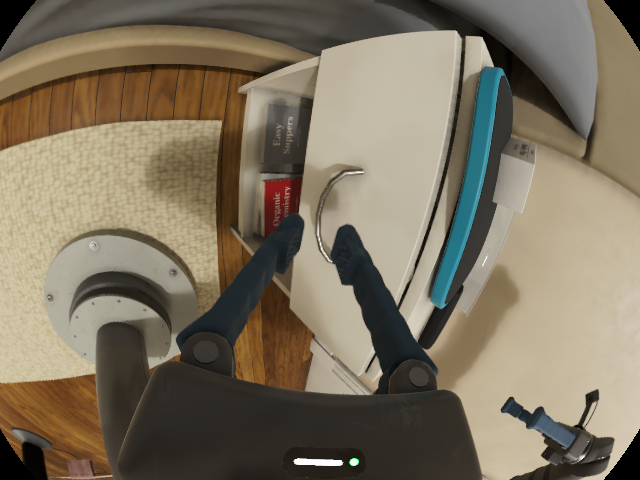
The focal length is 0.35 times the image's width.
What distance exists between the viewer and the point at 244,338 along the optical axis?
0.89 m

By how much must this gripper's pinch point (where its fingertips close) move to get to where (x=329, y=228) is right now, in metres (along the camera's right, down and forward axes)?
(0.013, -0.012, 0.095)

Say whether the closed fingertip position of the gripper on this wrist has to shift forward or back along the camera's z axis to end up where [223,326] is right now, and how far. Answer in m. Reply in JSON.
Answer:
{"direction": "back", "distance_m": 0.101}

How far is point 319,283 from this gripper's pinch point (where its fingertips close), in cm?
14.6

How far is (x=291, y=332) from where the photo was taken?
1.09 meters

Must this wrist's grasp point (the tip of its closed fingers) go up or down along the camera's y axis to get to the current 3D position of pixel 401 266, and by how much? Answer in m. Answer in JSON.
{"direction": "down", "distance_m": 0.027}

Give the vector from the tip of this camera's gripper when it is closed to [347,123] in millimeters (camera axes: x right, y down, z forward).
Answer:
(31, -124, 42)

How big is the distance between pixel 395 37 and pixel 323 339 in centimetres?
40.2

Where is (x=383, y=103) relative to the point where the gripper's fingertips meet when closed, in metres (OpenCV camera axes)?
(0.062, -0.127, 0.002)

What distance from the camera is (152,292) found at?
0.48 m

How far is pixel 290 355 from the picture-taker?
119.6 centimetres

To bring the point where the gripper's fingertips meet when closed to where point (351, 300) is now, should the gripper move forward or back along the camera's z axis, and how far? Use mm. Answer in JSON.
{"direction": "forward", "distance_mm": 87}

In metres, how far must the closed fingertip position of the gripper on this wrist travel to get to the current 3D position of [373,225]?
0.07

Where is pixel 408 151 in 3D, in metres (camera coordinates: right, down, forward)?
(0.077, -0.077, 0.173)

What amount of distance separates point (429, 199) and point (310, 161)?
16.5 cm

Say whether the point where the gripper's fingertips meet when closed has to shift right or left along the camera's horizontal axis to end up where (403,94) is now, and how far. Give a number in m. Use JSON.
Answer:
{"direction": "right", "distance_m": 0.076}

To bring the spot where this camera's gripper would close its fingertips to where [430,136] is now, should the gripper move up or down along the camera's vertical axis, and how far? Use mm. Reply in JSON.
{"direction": "up", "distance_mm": 83}

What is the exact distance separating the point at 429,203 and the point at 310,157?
0.17 metres

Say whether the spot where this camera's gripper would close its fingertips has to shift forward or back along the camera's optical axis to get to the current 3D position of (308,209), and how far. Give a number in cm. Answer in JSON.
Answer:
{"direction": "forward", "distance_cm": 12.1}

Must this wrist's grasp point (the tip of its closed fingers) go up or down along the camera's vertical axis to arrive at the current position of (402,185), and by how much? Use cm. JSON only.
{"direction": "up", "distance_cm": 4.6}
